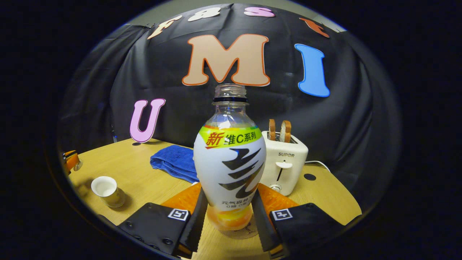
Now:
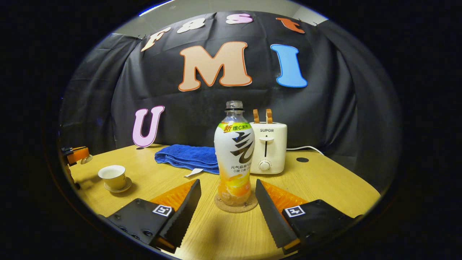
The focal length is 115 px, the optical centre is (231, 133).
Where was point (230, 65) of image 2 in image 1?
[246, 60]
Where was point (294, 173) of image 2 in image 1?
[300, 195]
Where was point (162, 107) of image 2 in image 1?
[163, 101]
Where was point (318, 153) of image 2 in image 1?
[325, 169]
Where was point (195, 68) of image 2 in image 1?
[204, 60]
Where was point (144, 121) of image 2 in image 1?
[143, 114]
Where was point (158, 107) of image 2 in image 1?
[159, 99]
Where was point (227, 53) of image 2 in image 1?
[243, 46]
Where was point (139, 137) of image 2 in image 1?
[136, 131]
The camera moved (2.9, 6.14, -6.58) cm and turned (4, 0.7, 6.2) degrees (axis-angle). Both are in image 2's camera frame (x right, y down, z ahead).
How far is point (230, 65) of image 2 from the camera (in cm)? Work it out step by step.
Match in image 1: (246, 60)
Lens distortion: too large to triangulate
Estimated depth ≈ 54.4 cm
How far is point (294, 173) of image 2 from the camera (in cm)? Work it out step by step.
Match in image 1: (300, 195)
Lens distortion: too large to triangulate
Estimated depth ≈ 31.2 cm
